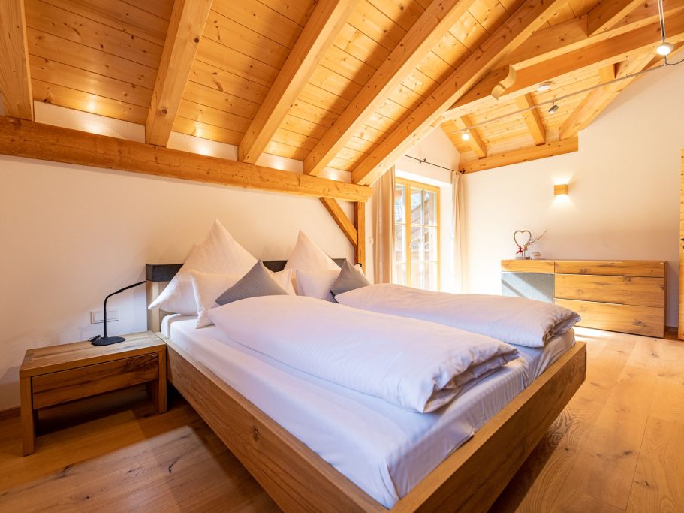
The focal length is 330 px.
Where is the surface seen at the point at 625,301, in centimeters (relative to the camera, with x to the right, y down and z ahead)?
(321, 51, 388)

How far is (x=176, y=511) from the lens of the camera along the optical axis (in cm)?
120

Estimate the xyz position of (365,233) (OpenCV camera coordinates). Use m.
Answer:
(0.28, -0.29, 4.10)

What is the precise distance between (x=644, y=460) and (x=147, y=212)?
3.29m

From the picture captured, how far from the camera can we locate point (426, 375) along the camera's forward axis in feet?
3.10

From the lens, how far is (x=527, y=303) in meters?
1.84

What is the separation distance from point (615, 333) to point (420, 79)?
360 centimetres

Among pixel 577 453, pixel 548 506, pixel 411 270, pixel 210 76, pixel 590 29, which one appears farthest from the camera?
pixel 411 270

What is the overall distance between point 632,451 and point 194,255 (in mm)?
2805

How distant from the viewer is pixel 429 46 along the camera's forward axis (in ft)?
8.04

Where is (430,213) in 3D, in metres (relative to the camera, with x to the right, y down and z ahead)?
(1.48, -0.72, 5.56)

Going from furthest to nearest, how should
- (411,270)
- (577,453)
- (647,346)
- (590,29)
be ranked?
(411,270) > (647,346) > (590,29) > (577,453)

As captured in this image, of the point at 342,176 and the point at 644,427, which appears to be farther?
the point at 342,176

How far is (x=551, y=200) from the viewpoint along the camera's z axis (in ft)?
16.1

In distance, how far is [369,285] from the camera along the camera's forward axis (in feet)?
8.41

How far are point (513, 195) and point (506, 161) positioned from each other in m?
0.57

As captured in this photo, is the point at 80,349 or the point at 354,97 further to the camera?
the point at 354,97

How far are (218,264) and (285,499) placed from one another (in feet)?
5.73

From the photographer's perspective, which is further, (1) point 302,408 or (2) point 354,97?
(2) point 354,97

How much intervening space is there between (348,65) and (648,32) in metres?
2.61

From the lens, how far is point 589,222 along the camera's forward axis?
181 inches

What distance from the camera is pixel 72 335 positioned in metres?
2.08

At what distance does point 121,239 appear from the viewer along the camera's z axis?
2276mm
